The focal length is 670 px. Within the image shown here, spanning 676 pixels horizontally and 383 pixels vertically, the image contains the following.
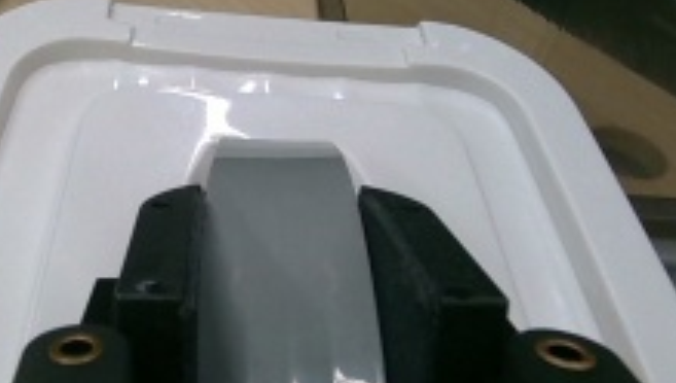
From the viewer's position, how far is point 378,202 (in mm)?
103

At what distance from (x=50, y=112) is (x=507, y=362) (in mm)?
132

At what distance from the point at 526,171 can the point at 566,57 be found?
24.2 cm

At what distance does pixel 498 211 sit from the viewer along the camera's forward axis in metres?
0.175

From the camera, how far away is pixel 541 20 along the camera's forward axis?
417 millimetres

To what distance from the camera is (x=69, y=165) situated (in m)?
0.155

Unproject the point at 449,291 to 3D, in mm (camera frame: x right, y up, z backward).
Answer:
(12, -11, -78)

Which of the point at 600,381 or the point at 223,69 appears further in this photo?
the point at 223,69

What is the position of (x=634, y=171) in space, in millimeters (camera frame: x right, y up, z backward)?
(129, 9, -327)

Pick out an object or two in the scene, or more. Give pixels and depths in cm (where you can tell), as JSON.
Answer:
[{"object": "clear brown container", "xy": [560, 20]}, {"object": "white plastic lid", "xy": [23, 193], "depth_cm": 14.4}]

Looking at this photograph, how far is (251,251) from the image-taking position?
0.093 metres

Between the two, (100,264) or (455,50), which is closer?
(100,264)

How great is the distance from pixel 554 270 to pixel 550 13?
0.286m

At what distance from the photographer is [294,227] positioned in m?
0.097

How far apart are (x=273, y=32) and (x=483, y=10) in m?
0.255

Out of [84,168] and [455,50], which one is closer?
[84,168]

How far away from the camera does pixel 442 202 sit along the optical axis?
17.3 cm

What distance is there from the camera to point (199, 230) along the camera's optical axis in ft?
0.301
